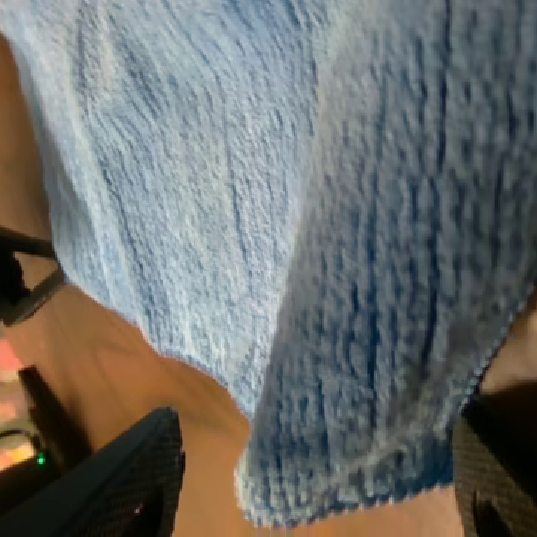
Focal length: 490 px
**Question:** Before grasping, in my camera's picture, do I need to go up or down to point straight at the ribbed blue cloth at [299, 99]? Reply in plain English.
**Answer:** The gripper should go up.

**Question:** Distance from the jaw tips to the ribbed blue cloth along the approach axis, in meters? Reply in plain English.
**Answer:** Around 0.031 m forward.

**Question:** lateral offset of the ribbed blue cloth from the gripper fingers, in meters? Reply in plain English.
**Answer:** That's 0.004 m to the left.

